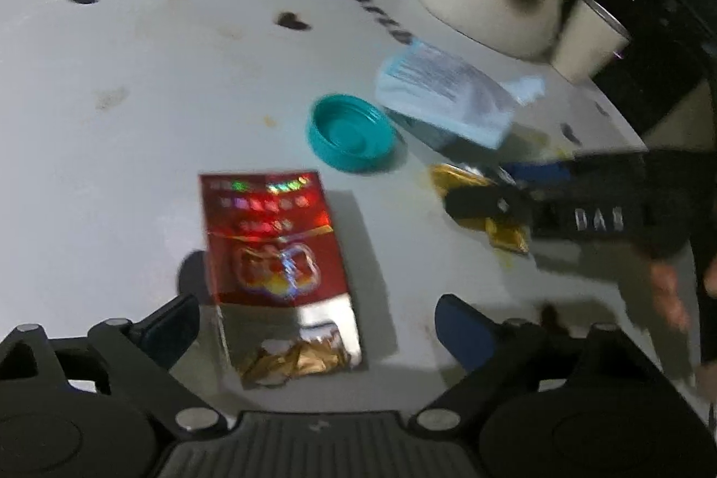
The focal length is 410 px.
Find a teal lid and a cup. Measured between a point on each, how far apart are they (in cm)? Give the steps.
Teal lid: pixel (351, 133), depth ~ 23.2 cm
Cup: pixel (587, 41), depth ~ 38.3 cm
Gap in the image plane ~ 33.9 cm
Depth gap = 38.3 - 23.2 = 15.1 cm
Straight-line distance = sqrt(gap in the image plane**2 + depth gap**2) = sqrt(33.9**2 + 15.1**2) = 37.1 cm
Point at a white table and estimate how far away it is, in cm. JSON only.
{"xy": [154, 51], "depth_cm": 23.6}
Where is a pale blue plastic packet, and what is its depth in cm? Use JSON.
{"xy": [449, 90], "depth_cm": 20.9}
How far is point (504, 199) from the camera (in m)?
0.18
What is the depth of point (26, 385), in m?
0.06
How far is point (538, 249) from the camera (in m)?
0.24
